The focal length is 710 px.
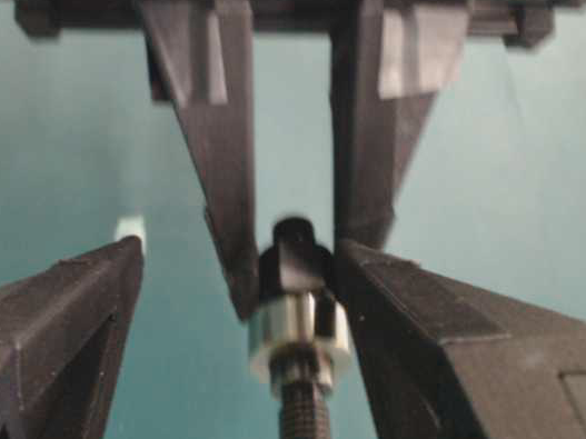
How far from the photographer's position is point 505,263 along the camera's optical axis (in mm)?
265

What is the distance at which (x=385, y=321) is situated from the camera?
10.6 centimetres

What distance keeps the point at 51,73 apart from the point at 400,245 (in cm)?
14.7

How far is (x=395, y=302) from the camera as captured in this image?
101mm

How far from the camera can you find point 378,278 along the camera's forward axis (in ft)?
0.373

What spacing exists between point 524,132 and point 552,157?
0.015 metres

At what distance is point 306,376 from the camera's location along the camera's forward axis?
12.2cm

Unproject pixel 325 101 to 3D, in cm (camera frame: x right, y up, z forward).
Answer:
(1.3, 4.8, 28.9)

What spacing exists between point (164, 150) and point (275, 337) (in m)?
0.151

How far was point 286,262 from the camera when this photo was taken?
13.0cm

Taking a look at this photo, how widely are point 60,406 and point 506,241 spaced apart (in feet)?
0.639

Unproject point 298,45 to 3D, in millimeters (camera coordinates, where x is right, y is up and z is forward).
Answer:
(2, 75, 303)

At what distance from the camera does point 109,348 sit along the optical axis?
0.130 m

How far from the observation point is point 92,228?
236mm

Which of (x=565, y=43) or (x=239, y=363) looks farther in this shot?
(x=565, y=43)

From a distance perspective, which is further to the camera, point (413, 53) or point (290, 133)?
point (290, 133)

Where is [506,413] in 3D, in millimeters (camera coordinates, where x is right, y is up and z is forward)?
(21, -19, 71)

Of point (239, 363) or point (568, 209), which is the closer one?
point (239, 363)

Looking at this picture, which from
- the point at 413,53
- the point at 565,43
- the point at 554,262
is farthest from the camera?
the point at 565,43

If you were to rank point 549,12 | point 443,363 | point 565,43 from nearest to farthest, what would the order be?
point 443,363 < point 549,12 < point 565,43

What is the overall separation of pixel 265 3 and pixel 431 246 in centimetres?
14.6

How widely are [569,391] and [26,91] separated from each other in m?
0.235

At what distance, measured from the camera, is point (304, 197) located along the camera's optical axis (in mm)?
262
